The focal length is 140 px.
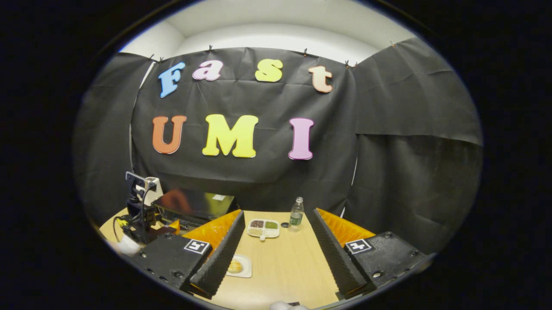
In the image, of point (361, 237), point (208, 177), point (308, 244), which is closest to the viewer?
point (361, 237)

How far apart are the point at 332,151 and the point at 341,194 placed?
383 millimetres

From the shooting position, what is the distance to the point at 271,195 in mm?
876

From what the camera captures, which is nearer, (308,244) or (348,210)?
(308,244)

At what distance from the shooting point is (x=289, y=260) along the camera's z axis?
0.412 metres

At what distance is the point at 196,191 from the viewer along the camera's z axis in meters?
0.624

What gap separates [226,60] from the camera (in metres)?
0.764

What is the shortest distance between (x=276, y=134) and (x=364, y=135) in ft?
2.072

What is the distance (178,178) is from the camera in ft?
2.520

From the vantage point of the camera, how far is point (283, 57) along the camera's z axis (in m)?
0.844

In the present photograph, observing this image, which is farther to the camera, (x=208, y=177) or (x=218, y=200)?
(x=208, y=177)

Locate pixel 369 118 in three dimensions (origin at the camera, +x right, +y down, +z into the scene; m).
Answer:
(0.655, -0.320, 0.776)

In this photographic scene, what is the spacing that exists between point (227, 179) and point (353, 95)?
3.945 ft

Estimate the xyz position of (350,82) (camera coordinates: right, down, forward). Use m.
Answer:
(0.644, -0.747, 0.896)

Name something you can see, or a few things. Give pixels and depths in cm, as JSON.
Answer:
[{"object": "oven", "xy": [193, 205], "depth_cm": 48.3}]

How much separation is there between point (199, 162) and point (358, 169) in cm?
110.6

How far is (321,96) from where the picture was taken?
0.902 metres

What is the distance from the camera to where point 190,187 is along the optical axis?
2.570 feet
